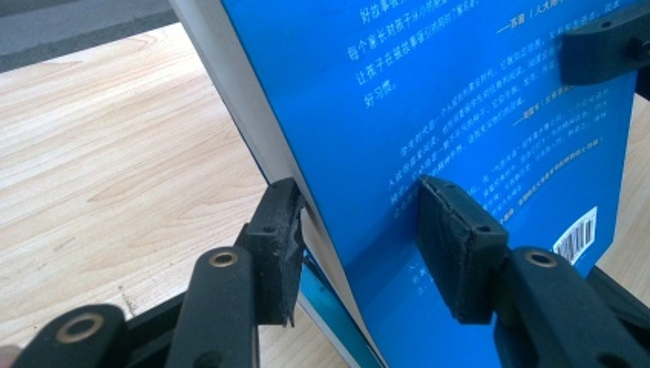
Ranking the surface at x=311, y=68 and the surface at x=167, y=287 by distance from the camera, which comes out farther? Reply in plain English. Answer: Looking at the surface at x=311, y=68 and the surface at x=167, y=287, the one further back is the surface at x=167, y=287.
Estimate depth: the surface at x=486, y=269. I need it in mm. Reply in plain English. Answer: The distance between the camera and the surface at x=486, y=269 comes out to 65 millimeters.
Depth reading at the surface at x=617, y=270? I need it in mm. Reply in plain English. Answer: Measured from the camera, the surface at x=617, y=270 is 313 millimeters away.
